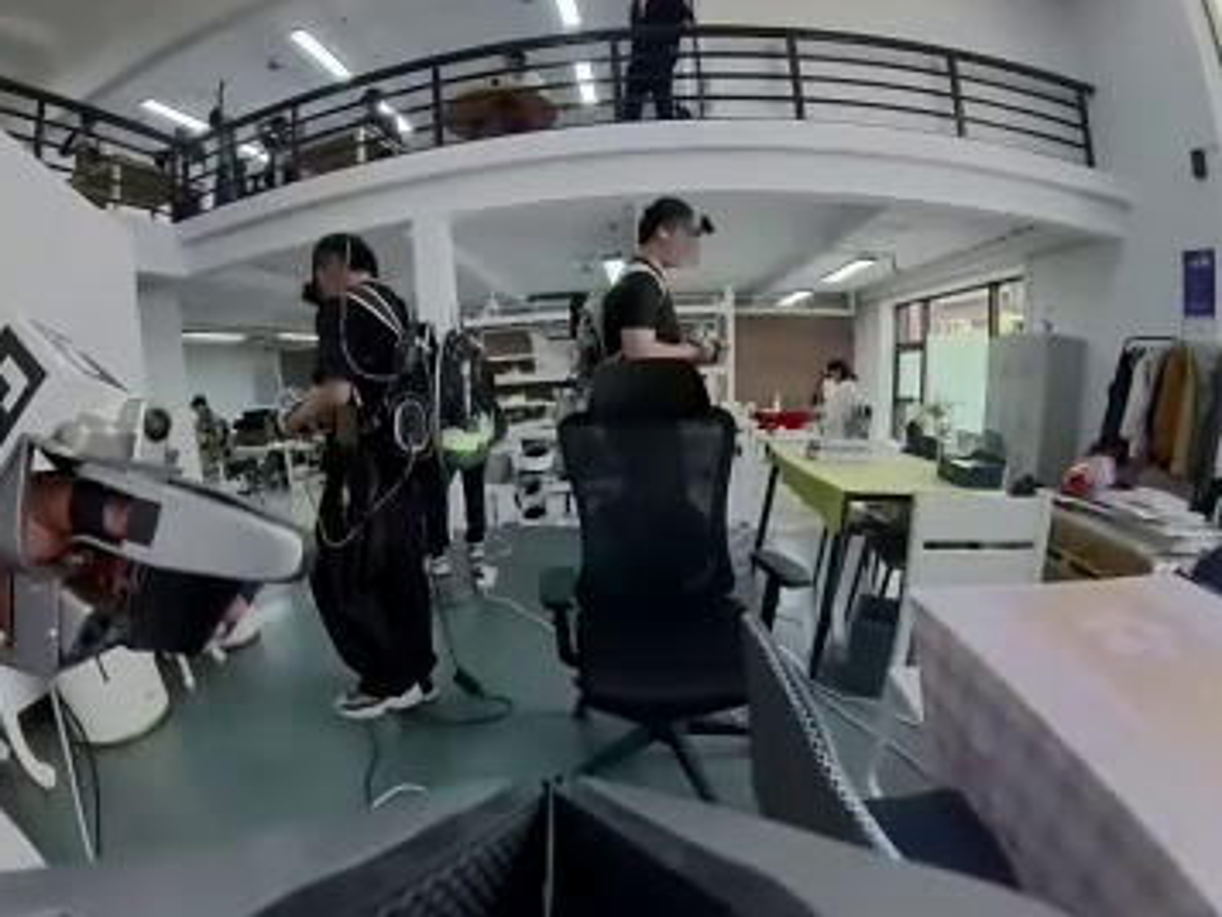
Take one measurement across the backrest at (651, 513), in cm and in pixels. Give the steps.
Actual span ≈ 42.1 cm
Opposite edges: (581, 513), (725, 513)
Apparent span = 725 - 581 = 144 px
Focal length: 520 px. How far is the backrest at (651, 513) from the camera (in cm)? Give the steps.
Depth = focal length · actual span / apparent span = 520 · 42.1 / 144 = 152.0 cm
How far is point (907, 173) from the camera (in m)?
2.764
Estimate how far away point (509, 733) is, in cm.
167.8
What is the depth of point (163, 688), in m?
1.729
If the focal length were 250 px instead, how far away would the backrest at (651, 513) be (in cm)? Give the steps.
Depth = focal length · actual span / apparent span = 250 · 42.1 / 144 = 73.1 cm
